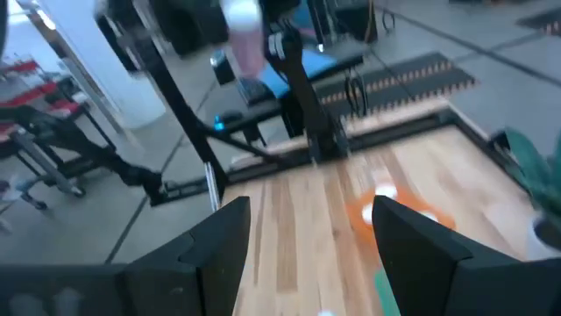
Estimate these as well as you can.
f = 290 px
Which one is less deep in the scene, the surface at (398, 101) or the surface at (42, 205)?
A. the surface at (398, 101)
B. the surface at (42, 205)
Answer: A
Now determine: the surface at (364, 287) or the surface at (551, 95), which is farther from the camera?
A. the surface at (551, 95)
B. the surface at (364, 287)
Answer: A
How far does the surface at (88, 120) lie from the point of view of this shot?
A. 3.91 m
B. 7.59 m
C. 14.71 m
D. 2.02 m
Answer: A
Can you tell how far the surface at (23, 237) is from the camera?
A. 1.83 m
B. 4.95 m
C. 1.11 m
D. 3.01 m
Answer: D
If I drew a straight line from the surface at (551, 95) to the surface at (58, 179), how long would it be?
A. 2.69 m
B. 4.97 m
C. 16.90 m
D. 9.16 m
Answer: B
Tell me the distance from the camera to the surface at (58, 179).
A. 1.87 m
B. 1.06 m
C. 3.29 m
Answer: C
